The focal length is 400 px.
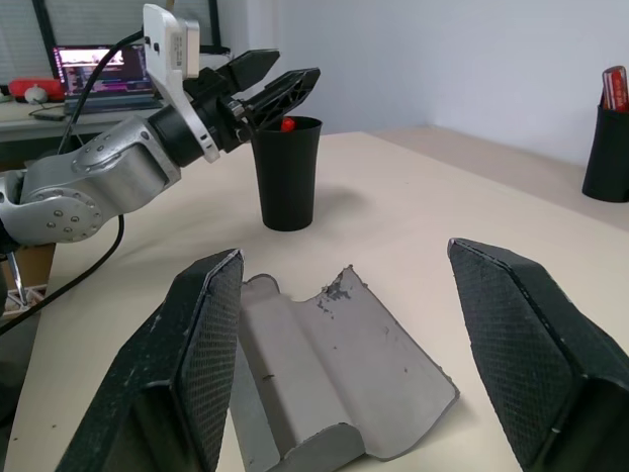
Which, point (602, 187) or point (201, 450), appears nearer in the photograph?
point (201, 450)

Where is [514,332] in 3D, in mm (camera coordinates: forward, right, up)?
(73, 36, -17)

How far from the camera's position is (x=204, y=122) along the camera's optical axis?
0.313 meters

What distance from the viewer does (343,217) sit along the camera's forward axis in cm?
48.5

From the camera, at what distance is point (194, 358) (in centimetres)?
6.5

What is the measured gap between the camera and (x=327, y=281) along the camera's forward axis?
14.21 inches

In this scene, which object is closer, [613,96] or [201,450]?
[201,450]

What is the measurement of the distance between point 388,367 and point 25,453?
0.211 metres

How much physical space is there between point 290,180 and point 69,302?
23.2 centimetres

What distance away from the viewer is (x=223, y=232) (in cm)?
44.7

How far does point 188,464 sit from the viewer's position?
0.066m

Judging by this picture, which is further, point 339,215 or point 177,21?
point 339,215

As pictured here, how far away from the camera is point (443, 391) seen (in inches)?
8.76

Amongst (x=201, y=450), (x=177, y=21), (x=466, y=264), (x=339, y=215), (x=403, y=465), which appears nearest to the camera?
(x=201, y=450)

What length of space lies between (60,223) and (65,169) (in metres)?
0.041

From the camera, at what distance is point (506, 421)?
0.076 meters

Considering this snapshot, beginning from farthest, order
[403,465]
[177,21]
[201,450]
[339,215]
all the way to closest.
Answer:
1. [339,215]
2. [177,21]
3. [403,465]
4. [201,450]

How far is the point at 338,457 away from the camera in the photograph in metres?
0.195

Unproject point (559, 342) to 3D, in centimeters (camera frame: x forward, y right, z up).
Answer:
(6.2, 3.8, -1.6)

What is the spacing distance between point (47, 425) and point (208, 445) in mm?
224

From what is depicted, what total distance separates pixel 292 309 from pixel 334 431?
0.133m

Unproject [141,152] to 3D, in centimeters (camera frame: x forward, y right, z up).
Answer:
(29.9, -13.1, 6.4)

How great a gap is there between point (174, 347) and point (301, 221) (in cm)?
39.1
